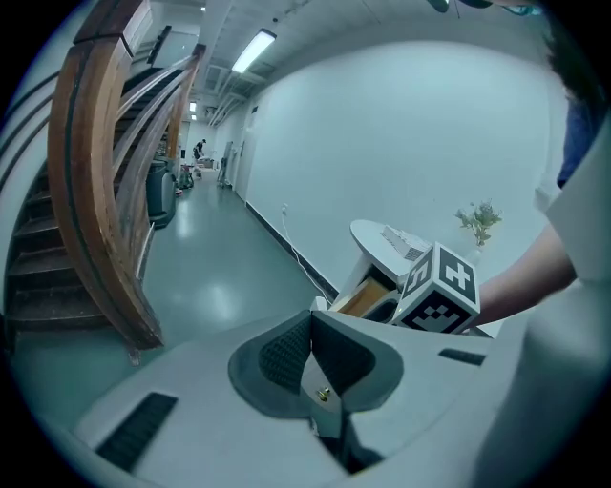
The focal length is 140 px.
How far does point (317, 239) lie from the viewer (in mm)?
1221

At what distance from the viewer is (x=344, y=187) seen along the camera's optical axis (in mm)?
977

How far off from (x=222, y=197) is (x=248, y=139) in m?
1.209

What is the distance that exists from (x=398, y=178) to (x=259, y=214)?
180.1 centimetres

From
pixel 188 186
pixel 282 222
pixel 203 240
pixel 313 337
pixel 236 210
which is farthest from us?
pixel 188 186

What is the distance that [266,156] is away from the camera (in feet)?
5.773

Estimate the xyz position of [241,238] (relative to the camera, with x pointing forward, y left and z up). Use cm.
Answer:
(151.0, 73.9, 3.8)

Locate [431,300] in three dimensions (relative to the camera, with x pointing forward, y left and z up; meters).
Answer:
(0.100, -0.111, -0.053)

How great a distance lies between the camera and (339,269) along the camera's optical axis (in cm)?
108.1

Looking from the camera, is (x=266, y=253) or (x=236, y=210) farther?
(x=236, y=210)

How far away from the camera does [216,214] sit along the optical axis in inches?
70.77

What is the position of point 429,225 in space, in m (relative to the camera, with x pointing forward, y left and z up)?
(0.616, -0.633, 0.088)

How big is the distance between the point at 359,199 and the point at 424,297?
89.8 cm

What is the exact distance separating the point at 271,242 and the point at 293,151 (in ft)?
3.400

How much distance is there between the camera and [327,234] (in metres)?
1.133

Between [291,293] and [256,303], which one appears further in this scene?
[291,293]

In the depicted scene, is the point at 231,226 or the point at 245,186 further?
the point at 245,186

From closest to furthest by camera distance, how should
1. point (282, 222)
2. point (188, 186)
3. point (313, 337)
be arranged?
point (313, 337)
point (282, 222)
point (188, 186)

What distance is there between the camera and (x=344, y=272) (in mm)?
1051

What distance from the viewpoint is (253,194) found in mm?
2146

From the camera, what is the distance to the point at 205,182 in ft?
10.000

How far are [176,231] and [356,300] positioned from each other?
1762 mm

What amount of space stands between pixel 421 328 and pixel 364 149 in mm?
1035
